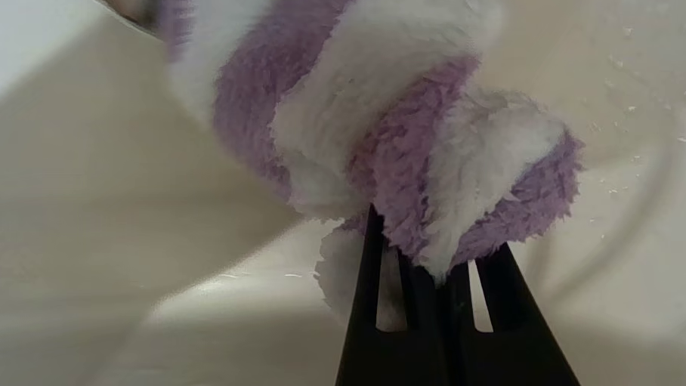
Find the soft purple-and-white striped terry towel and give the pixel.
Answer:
(381, 100)

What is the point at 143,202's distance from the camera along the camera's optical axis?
220 millimetres

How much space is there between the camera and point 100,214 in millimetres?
222

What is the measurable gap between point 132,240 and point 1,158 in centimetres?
6.1

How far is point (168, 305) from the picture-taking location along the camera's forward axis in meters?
0.233

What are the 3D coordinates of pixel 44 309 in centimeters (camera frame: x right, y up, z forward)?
(-13.7, -5.4, 23.4)

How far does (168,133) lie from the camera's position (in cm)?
21.1

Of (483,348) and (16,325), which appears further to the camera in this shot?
(16,325)

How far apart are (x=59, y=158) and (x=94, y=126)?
2.1cm

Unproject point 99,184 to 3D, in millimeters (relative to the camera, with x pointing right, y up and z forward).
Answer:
(-104, 3, 218)

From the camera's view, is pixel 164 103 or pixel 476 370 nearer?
pixel 476 370

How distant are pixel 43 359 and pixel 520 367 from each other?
0.802 ft

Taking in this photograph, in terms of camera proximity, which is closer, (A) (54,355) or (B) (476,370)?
(B) (476,370)

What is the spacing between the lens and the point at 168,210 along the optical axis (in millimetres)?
221

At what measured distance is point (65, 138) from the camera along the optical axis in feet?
0.698

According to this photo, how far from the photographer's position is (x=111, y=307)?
234 millimetres

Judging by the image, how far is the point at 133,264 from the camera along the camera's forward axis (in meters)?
0.228

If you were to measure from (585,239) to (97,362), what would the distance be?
0.773 feet
